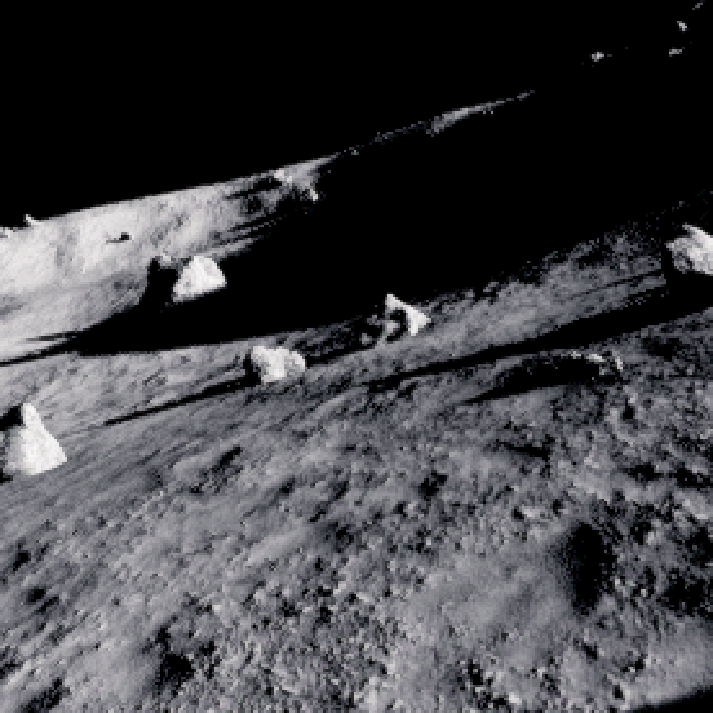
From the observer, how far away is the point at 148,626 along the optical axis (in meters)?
7.03

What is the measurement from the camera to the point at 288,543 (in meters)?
8.09

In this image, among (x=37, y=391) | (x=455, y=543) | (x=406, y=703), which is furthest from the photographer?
(x=37, y=391)

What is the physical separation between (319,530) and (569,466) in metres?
2.41

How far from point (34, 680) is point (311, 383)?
1015cm

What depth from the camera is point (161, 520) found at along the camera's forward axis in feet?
31.6

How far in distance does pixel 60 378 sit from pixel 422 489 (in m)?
28.8

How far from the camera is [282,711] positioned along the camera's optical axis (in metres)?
5.47

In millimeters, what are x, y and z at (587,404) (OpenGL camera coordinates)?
(2484, -481, -9616)

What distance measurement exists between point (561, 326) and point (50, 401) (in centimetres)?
2177

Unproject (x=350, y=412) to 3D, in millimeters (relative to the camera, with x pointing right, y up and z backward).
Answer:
(-164, -791, -12608)

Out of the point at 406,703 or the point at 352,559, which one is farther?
the point at 352,559

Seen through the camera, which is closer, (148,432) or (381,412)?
(381,412)

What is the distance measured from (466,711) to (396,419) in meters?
6.48

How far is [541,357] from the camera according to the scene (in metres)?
12.6

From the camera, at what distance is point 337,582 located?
7.00 metres

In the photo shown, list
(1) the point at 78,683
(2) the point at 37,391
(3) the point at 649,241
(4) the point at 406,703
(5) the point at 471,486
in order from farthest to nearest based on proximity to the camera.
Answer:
(2) the point at 37,391 > (3) the point at 649,241 > (5) the point at 471,486 > (1) the point at 78,683 > (4) the point at 406,703

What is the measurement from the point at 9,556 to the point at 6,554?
135mm

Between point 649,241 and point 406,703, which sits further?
point 649,241

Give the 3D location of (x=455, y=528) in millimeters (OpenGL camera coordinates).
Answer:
(790, -1419, -7370)

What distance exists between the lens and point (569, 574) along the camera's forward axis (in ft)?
20.3

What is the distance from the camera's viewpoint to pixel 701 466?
24.0ft

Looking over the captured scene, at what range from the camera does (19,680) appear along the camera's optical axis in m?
6.63
